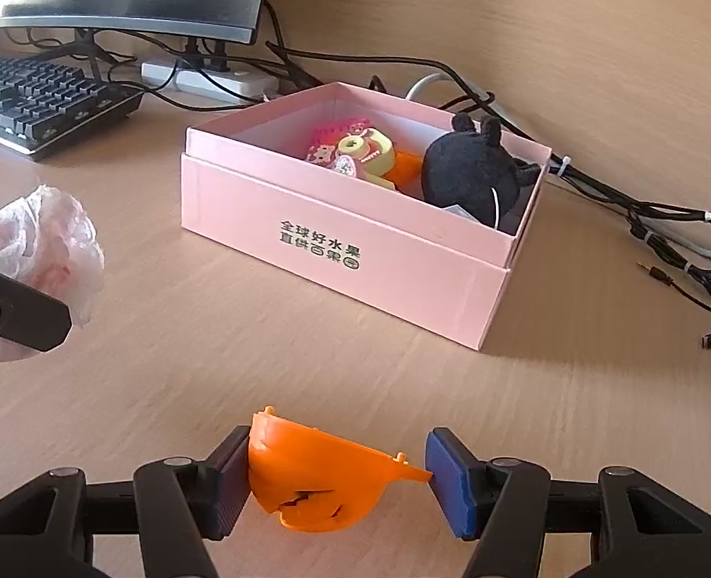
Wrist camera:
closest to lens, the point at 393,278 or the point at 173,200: The point at 393,278.
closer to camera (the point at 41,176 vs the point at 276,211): The point at 276,211.
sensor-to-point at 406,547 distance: 0.172 m.
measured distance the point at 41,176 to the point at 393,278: 0.302 m.
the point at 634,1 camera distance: 0.389 m.
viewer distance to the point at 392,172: 0.387 m.
